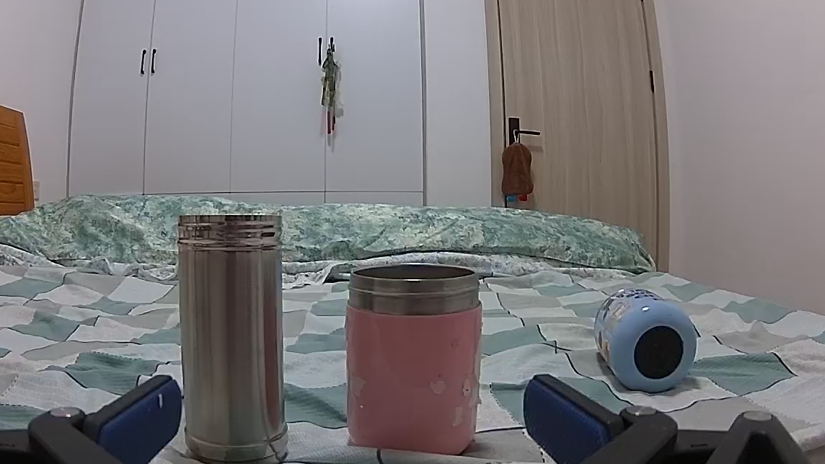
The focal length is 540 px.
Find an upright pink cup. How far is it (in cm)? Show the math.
Pixel: (412, 368)
Opposite edges: (346, 356), (480, 361)
Size in pixels = sqrt((480 - 346)^2 + (361 - 356)^2) = 134 px
Physical size ≈ 7.7 cm
Depth = focal length * physical size / size in pixels = 540 * 7.7 / 134 = 31.0 cm
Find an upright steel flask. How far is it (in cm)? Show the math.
Pixel: (232, 339)
Opposite edges: (181, 343), (282, 340)
Size in pixels = sqrt((282 - 181)^2 + (343 - 340)^2) = 101 px
Physical size ≈ 5.9 cm
Depth = focal length * physical size / size in pixels = 540 * 5.9 / 101 = 31.5 cm
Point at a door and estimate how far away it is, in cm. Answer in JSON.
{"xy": [573, 90], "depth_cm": 234.0}
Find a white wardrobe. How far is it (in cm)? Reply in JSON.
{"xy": [256, 40], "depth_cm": 234.3}
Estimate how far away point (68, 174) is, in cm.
238.3
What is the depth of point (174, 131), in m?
2.366
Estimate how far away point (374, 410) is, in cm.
30.1
